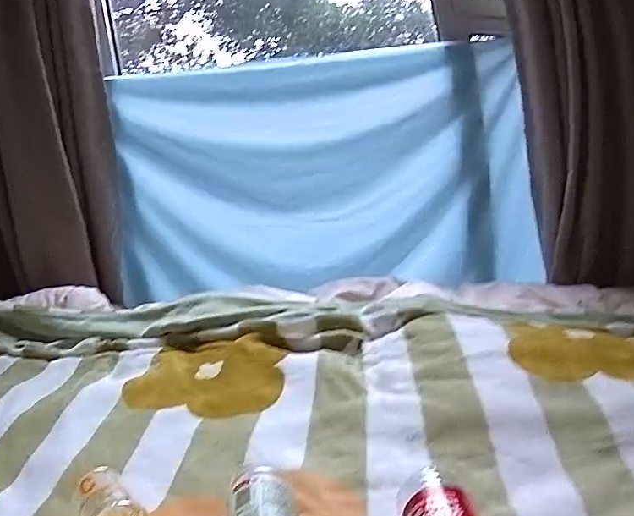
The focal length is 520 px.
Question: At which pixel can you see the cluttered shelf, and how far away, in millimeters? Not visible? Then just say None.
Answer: None

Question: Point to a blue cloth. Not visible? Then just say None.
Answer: (325, 174)

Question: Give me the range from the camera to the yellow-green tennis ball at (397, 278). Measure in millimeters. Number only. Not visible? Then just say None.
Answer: None

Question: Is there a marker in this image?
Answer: No

